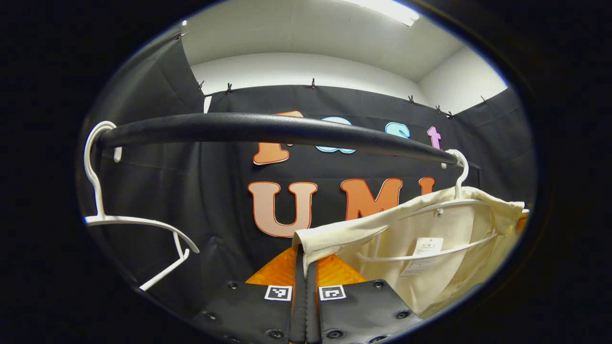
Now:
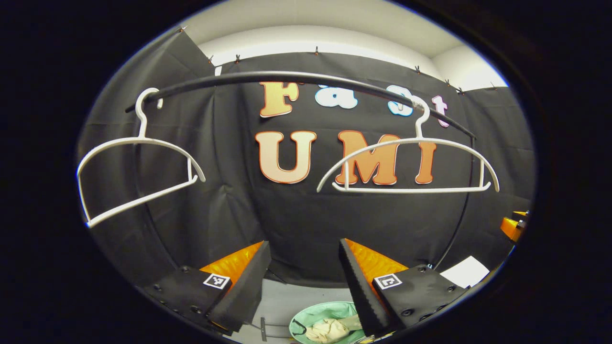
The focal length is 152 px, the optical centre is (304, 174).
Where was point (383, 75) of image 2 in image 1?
[380, 111]
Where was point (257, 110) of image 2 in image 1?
[250, 155]
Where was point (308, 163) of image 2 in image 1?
[309, 217]
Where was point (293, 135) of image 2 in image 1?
[292, 187]
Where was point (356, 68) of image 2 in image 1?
[354, 106]
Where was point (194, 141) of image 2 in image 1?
[179, 186]
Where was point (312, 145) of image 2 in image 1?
[313, 198]
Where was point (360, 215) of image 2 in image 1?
hidden
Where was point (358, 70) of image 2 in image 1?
[356, 108]
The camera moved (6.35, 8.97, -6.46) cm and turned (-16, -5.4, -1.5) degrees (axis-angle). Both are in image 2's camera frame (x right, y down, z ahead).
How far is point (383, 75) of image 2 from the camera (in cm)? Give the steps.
In image 1: (380, 111)
Lens distortion: too large to triangulate
Depth ≈ 66.4 cm
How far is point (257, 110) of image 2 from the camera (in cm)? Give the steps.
In image 1: (250, 155)
Lens distortion: too large to triangulate
Depth ≈ 76.1 cm
